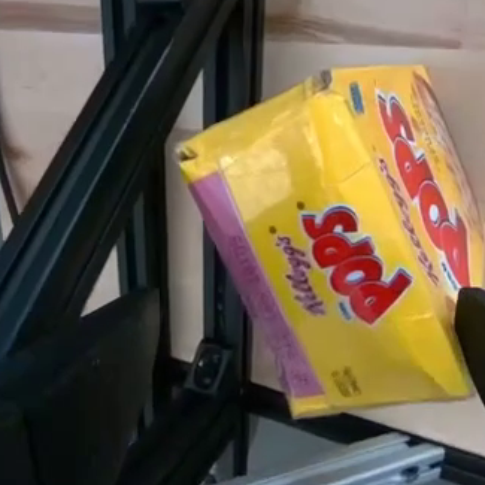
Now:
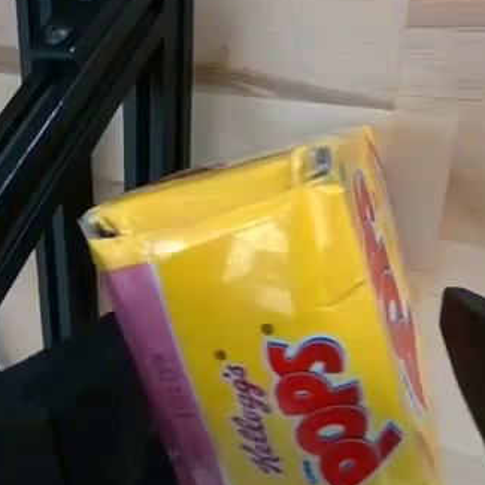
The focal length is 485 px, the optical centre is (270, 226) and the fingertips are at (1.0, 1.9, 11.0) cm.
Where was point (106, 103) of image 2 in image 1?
[202, 48]
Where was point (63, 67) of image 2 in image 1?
[165, 14]
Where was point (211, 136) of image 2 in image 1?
[281, 80]
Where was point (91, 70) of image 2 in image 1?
[194, 13]
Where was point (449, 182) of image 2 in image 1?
out of view
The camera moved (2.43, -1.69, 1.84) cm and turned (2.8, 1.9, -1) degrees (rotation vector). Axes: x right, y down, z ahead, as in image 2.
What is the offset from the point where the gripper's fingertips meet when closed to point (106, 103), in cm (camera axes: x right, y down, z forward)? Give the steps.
Same point in image 1: (202, 48)
Lens distortion: small
With the camera's turn undone = (202, 48) rotated by (-2.8, -1.9, 1) degrees = (190, 72)
Disparity in x = 190 - 106 = 84 px
Pixels from centre = 190 - 270 = -80 px
Depth = (focal length * move right - pixels from centre * move ahead) / disparity = (485 * 2.43 - (-80) * 1.84) / 84 = (1178.55 - (-147.2)) / 84 = 1325.75 / 84 = 15.8 cm
Right of the camera = (x - centre x) * depth / focal length = (106 - 270) * 15.8 / 485 = -5.3 cm
Down from the camera = (y - centre y) * depth / focal length = (103 - 226) * 15.8 / 485 = -4.0 cm
Offset = (right, down, depth) - fingertips = (-5.3, -4.0, 15.8) - (1.0, 1.9, 11.0) = (-6.3, -5.9, 4.8) cm
Between the fingers? no
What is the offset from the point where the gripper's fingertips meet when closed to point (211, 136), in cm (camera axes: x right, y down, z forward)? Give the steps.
Same point in image 1: (281, 80)
Lens distortion: small
With the camera's turn undone = (281, 80) rotated by (-2.8, -1.9, 1) degrees = (267, 106)
Disparity in x = 267 - 211 = 56 px
Pixels from centre = 267 - 270 = -3 px
Depth = (focal length * move right - pixels from centre * move ahead) / disparity = (485 * 2.43 - (-3) * 1.84) / 56 = (1178.55 - (-5.52)) / 56 = 1184.07 / 56 = 21.1 cm
Right of the camera = (x - centre x) * depth / focal length = (211 - 270) * 21.1 / 485 = -2.6 cm
Down from the camera = (y - centre y) * depth / focal length = (136 - 226) * 21.1 / 485 = -3.9 cm
Offset = (right, down, depth) - fingertips = (-2.6, -3.9, 21.1) - (1.0, 1.9, 11.0) = (-3.6, -5.8, 10.1) cm
Between the fingers? no
